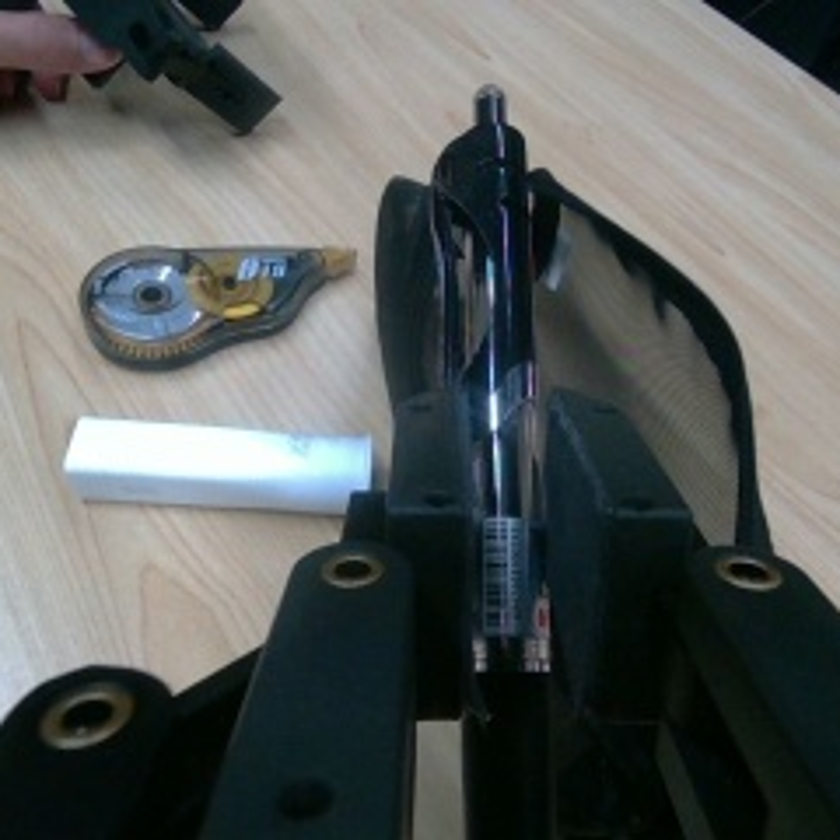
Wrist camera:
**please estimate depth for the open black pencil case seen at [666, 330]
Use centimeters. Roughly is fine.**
Its depth is about 23 centimeters.

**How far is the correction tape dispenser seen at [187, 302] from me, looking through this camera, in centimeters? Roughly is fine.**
About 27 centimeters from the camera.

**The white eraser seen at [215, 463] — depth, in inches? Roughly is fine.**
The camera is 9 inches from the white eraser seen at [215, 463].

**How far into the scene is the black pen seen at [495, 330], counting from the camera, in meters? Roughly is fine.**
I'd say 0.12 meters.

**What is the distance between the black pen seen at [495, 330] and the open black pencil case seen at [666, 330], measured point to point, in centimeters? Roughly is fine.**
It comes to 13 centimeters.

